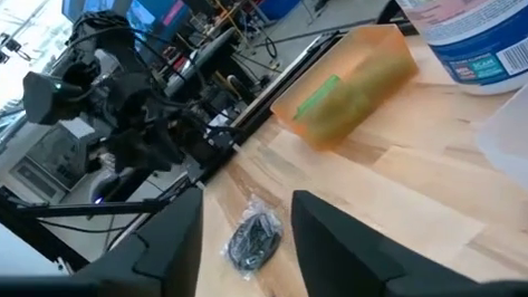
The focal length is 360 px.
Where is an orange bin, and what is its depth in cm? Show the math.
Position in the image: (365, 67)
Edges: (293, 132), (402, 34)
Size in pixels = √((402 − 293)² + (132 − 34)²) = 147 px
Real size ≈ 18.1 cm
Distance = focal length × real size ÷ size in pixels = 360 × 18.1 ÷ 147 = 44.3 cm
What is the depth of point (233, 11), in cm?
461.5
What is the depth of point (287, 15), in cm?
479.2
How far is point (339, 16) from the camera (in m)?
3.402
